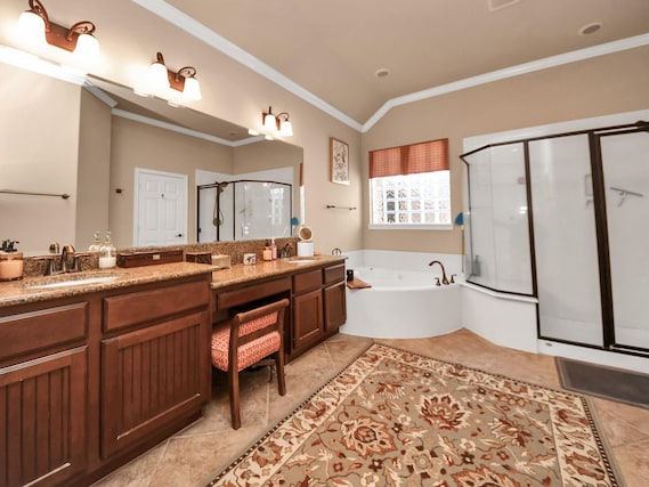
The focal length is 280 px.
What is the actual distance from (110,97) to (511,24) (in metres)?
3.30

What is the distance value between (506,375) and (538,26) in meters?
3.08

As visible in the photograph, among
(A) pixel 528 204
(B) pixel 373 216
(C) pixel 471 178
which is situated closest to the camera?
(A) pixel 528 204

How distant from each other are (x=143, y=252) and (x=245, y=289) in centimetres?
71

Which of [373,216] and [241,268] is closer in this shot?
[241,268]

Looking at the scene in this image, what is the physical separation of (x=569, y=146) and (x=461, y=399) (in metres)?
2.83

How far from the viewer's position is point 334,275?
276 centimetres

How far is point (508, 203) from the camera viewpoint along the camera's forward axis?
3.01 m

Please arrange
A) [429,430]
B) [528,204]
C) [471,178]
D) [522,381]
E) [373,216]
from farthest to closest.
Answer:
[373,216] > [471,178] > [528,204] > [522,381] > [429,430]

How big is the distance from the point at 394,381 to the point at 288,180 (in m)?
2.13

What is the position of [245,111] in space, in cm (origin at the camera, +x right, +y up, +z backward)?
(-72, 121, -258)

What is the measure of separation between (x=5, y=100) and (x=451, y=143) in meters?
3.91

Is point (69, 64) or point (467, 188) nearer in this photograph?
point (69, 64)

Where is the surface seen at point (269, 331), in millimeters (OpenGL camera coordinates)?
(-341, -553, -1765)

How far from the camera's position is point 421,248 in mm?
3831

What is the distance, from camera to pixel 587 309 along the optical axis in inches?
109

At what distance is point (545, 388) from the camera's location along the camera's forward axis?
192 centimetres

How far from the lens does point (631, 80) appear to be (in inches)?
104

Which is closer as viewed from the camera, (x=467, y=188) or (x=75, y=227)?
(x=75, y=227)

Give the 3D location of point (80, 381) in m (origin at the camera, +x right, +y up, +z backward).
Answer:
(-0.98, -0.56, -1.15)

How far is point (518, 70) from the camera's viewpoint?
3.14 m

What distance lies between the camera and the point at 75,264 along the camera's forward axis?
1570 millimetres

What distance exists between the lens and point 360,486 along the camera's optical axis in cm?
122
